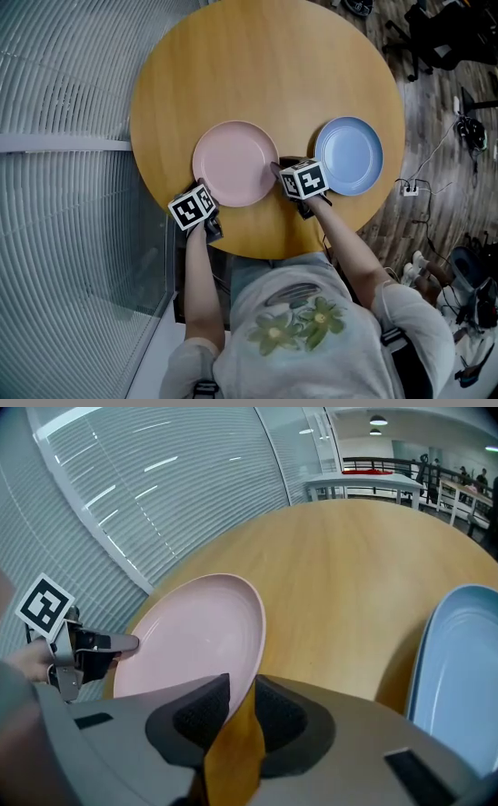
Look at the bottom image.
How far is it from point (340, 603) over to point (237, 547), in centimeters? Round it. Around 31cm.
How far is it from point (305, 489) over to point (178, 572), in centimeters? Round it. Around 140cm.
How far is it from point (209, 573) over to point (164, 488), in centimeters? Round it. Around 42cm.
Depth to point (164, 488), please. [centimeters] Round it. Looks like 36cm.
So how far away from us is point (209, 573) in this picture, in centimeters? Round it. Its depth is about 33cm.
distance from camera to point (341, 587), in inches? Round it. The depth is 6in.
